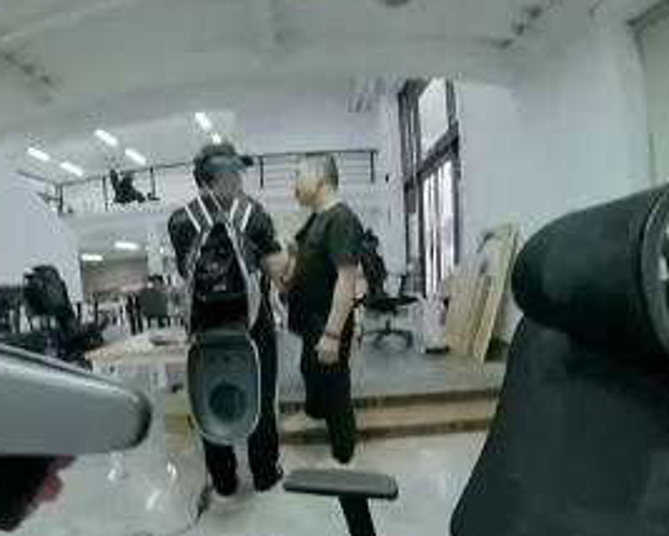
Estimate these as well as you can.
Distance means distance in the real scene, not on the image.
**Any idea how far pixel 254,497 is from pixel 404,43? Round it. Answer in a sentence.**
The vector from pixel 254,497 to pixel 404,43 has a length of 3.3m.

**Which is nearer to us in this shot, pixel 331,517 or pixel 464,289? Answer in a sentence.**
Between pixel 331,517 and pixel 464,289, the lens is nearest to pixel 331,517.

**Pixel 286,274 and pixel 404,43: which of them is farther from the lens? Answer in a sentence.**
From the camera's viewpoint, the farther of pixel 286,274 and pixel 404,43 is pixel 404,43.

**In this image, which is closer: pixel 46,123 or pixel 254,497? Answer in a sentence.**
Pixel 46,123 and pixel 254,497 differ in depth, and the closer of them is pixel 254,497.

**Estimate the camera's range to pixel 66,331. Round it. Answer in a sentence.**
The distance between the lens and pixel 66,331 is 3.2m.

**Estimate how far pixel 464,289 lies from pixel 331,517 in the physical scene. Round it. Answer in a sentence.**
The distance from pixel 331,517 to pixel 464,289 is 2.7m.

